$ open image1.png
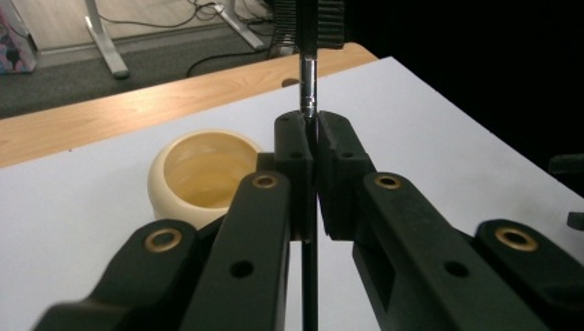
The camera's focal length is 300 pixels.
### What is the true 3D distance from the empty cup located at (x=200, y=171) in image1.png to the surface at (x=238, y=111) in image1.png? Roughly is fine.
Approx. 167 mm.

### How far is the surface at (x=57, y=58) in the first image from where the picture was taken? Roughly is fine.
Approx. 1334 mm.

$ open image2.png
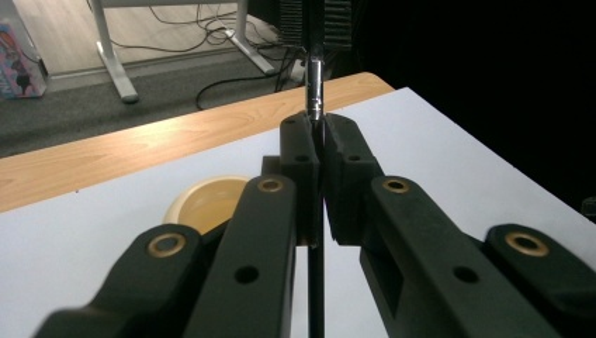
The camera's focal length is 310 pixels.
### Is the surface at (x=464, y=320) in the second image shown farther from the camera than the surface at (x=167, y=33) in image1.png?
No.

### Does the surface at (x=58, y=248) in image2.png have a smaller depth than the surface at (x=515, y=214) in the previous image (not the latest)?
Yes.

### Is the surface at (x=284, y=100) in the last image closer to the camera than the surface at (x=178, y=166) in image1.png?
No.

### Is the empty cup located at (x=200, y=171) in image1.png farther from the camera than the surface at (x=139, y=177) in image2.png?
No.

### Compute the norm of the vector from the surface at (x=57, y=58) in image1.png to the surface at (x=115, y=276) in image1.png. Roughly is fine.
Approx. 1716 mm.

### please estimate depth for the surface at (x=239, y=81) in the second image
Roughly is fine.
Approx. 1670 mm.

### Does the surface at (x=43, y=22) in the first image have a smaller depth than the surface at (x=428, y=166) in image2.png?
No.

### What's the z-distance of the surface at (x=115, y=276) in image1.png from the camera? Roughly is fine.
Approx. 54 mm.

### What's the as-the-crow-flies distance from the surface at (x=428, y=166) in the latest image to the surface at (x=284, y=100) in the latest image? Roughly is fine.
Approx. 267 mm.

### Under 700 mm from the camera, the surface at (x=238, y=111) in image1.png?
Yes.

